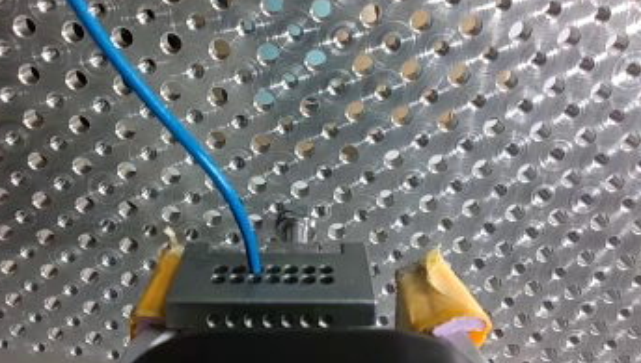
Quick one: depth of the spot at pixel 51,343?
11.7 inches
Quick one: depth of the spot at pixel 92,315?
11.4 inches
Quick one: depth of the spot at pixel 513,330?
11.7 inches
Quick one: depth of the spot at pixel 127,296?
11.2 inches
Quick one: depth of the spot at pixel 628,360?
12.1 inches
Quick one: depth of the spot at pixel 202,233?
10.7 inches
